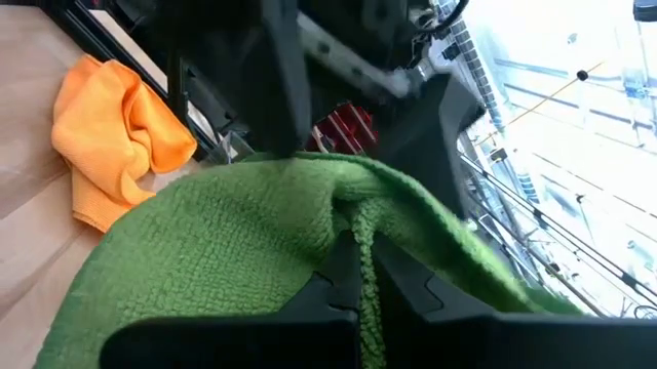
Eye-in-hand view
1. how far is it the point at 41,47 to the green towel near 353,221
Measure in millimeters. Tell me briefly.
Straight line: 488 millimetres.
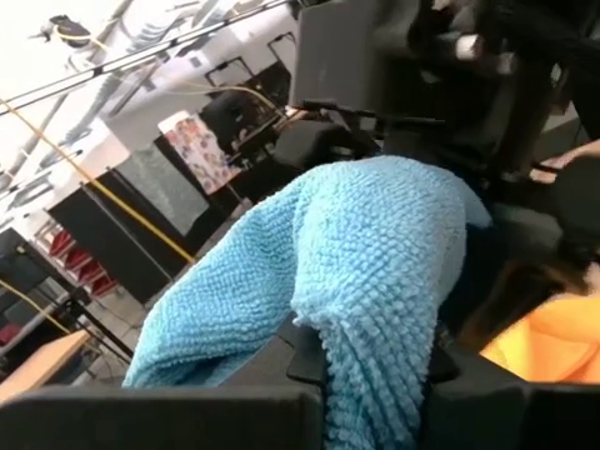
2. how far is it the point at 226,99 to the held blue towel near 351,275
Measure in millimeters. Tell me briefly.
Straight line: 4697 millimetres.
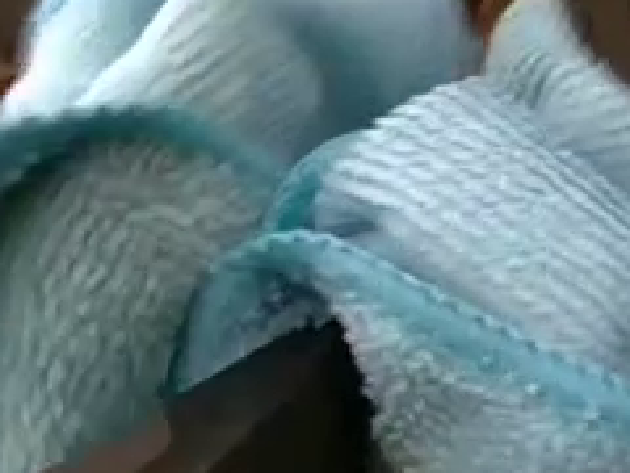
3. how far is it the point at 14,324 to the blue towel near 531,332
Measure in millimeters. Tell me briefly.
Straight line: 55 millimetres.
